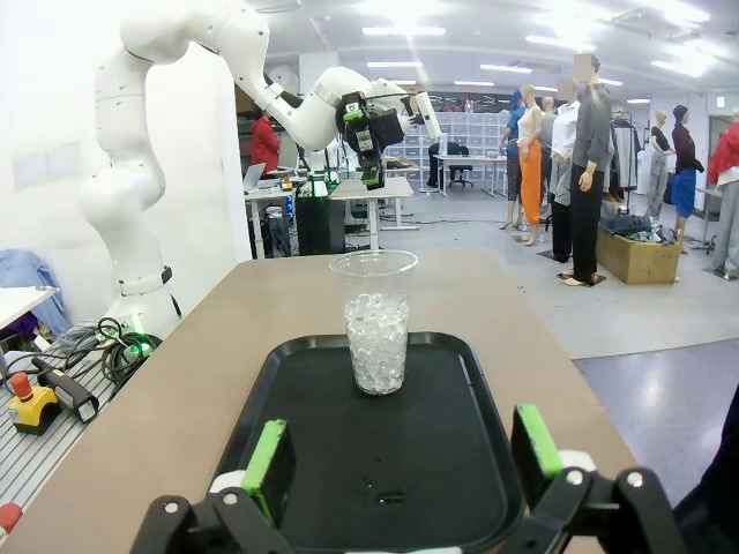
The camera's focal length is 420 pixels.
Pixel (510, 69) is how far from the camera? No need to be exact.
Approx. 5.1m.
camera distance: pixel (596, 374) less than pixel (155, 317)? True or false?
False.
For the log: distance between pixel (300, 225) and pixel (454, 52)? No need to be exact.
Approx. 3.8m.
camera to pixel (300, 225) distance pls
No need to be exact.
Approx. 3.0m.
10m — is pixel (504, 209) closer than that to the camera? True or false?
True.
